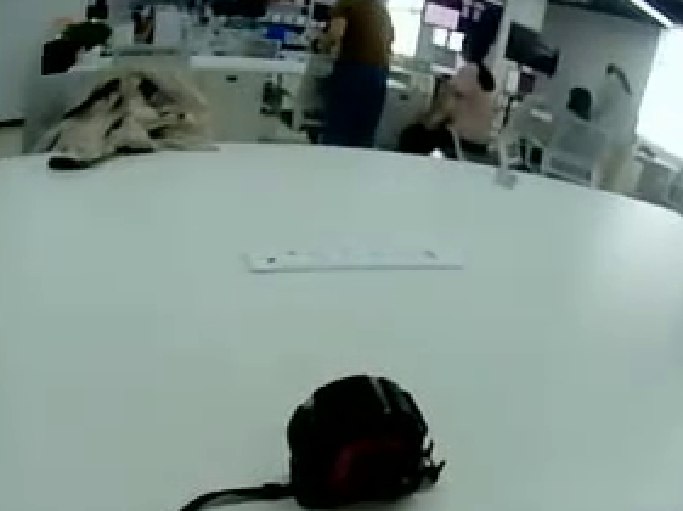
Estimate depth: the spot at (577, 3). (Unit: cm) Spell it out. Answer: Six hundred five centimetres
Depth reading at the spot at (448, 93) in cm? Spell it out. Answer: Three hundred twenty-seven centimetres
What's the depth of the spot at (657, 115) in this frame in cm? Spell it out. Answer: Five hundred centimetres
